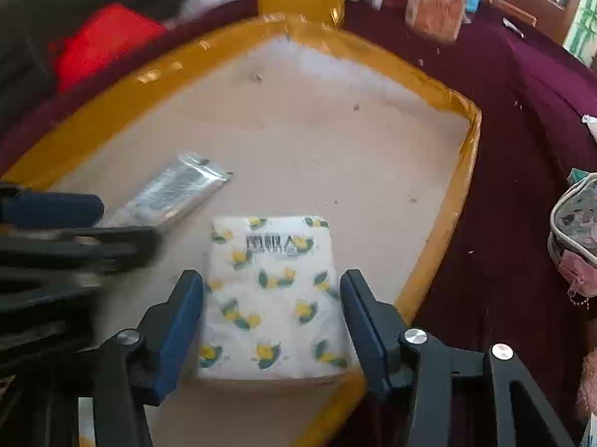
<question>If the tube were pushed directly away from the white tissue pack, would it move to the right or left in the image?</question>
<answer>left</answer>
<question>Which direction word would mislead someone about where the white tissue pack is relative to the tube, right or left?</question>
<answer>left</answer>
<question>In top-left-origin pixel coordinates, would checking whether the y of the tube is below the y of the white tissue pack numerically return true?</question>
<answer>yes</answer>
